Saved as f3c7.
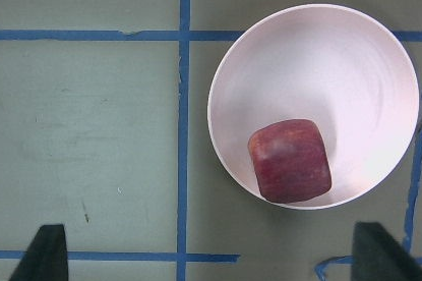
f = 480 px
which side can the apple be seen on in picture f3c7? right
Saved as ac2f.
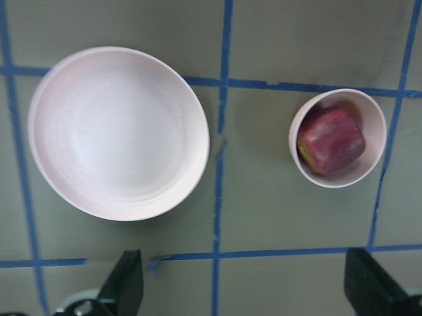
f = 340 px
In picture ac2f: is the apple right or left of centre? right
